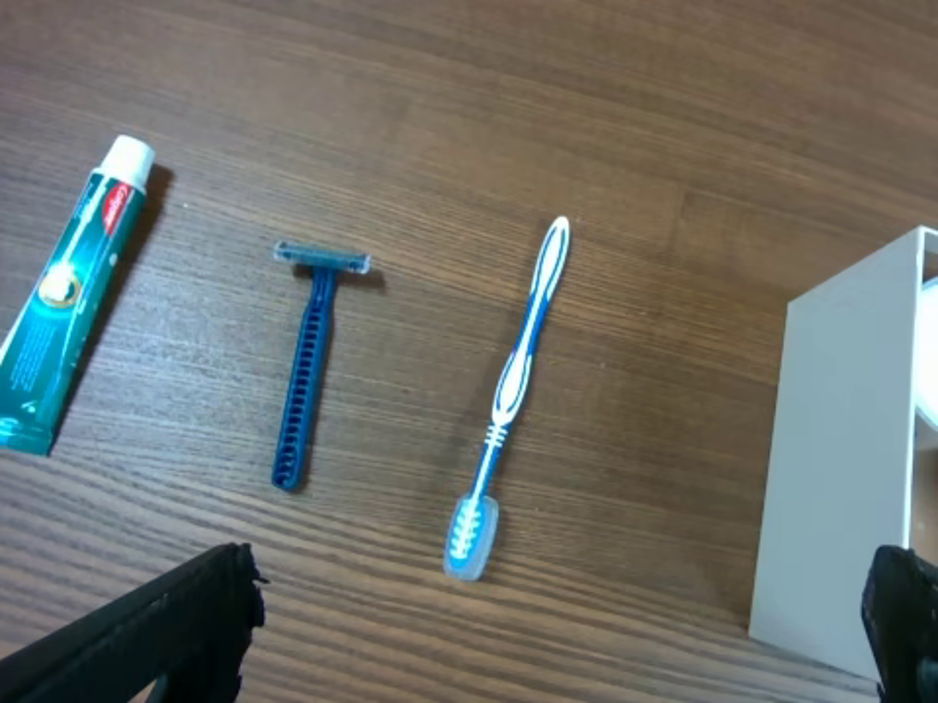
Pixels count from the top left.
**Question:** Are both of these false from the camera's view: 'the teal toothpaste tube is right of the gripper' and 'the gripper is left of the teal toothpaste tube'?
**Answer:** yes

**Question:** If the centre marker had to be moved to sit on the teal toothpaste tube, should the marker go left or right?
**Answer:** left

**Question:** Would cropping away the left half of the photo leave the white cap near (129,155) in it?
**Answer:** no

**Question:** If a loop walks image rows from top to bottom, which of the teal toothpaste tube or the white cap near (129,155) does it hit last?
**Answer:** the teal toothpaste tube

